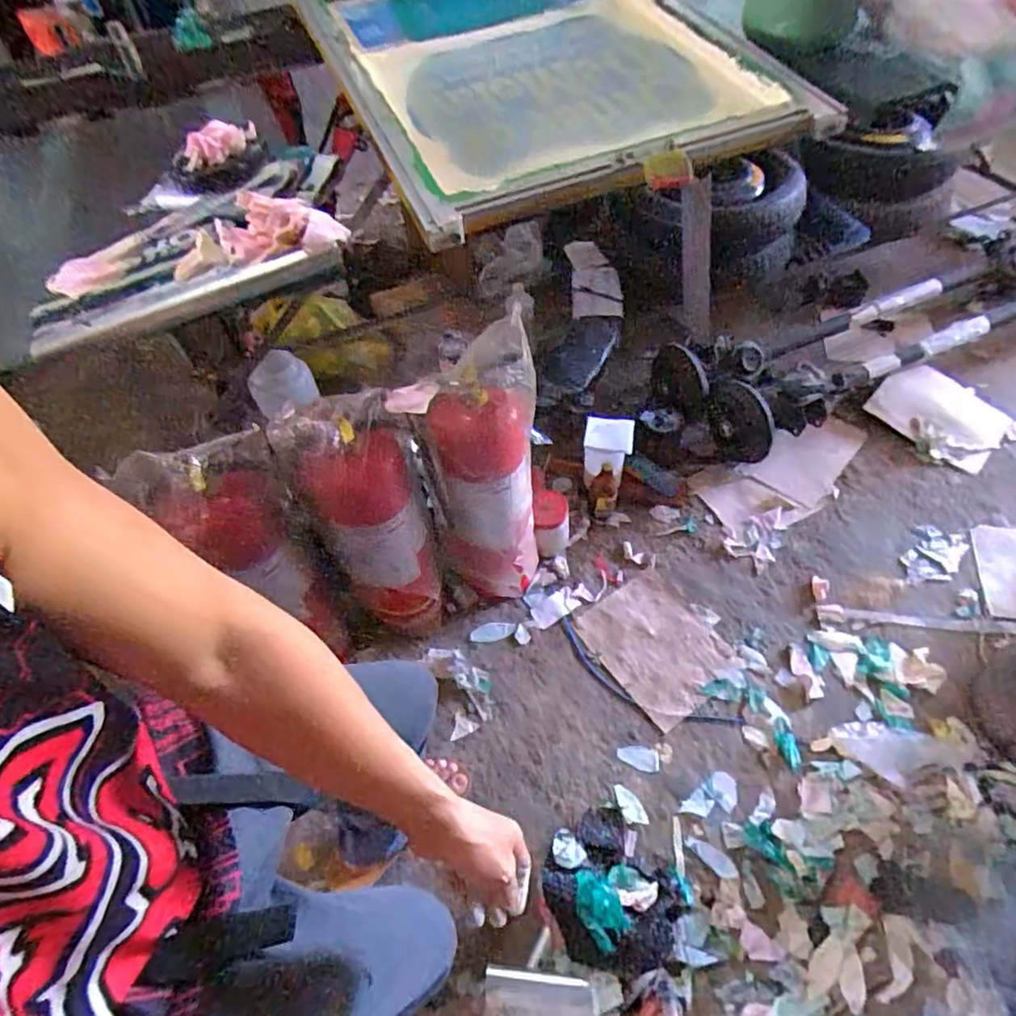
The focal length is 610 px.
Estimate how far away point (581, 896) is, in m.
0.894
